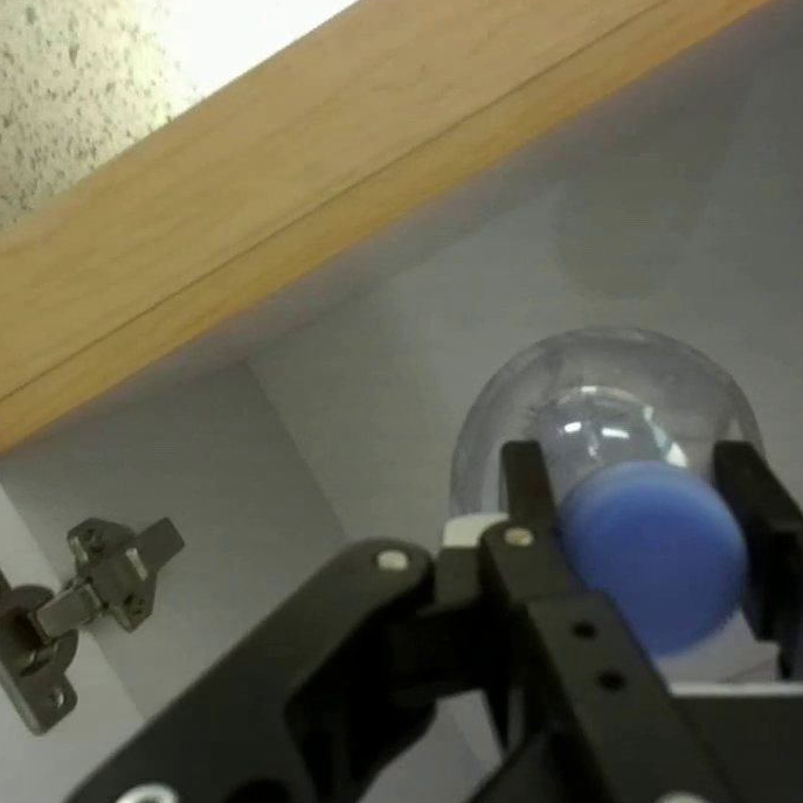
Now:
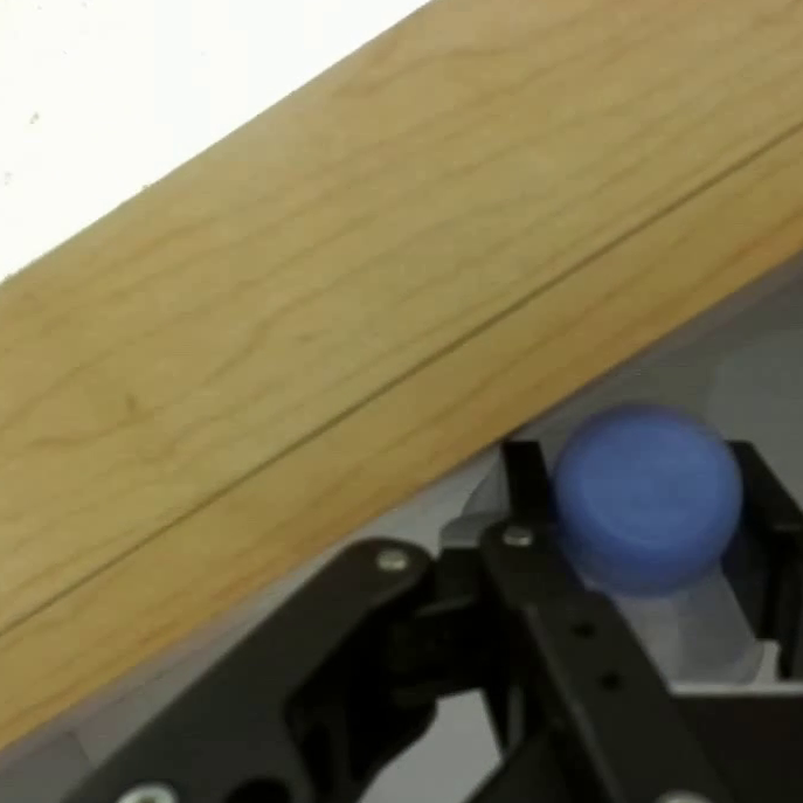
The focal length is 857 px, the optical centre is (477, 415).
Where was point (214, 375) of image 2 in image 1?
[465, 59]
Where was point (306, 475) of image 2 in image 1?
[508, 113]
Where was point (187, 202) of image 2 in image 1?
out of view
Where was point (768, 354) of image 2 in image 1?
[775, 103]
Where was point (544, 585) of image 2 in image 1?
on the gripper
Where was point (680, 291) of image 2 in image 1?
[701, 25]
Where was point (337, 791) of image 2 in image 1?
on the gripper
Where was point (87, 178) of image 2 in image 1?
out of view
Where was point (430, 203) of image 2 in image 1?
out of view
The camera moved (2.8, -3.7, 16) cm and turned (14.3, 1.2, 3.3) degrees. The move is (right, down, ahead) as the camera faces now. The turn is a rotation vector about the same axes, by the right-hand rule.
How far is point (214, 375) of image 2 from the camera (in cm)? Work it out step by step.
Match in image 1: (465, 59)
Lens distortion: small
Corrected for the turn = (465, 59) rotated by (-14.3, -1.2, -3.3) degrees = (435, 292)
Disparity in x = 435 - 214 = 221 px
Pixels from centre = 435 - 477 = -42 px
Depth = (focal length * move right - pixels from centre * move ahead) / disparity = (857 * 2.8 - (-42) * 16) / 221 = (2399.6 - (-672)) / 221 = 3071.6 / 221 = 13.9 cm
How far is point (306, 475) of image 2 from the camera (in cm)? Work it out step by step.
Match in image 1: (508, 113)
Lens distortion: small
Corrected for the turn = (508, 113) rotated by (-14.3, -1.2, -3.3) degrees = (478, 338)
Disparity in x = 478 - 306 = 172 px
Pixels from centre = 478 - 477 = 1 px
Depth = (focal length * move right - pixels from centre * move ahead) / disparity = (857 * 2.8 - 1 * 16) / 172 = (2399.6 - 16) / 172 = 2383.6 / 172 = 13.9 cm
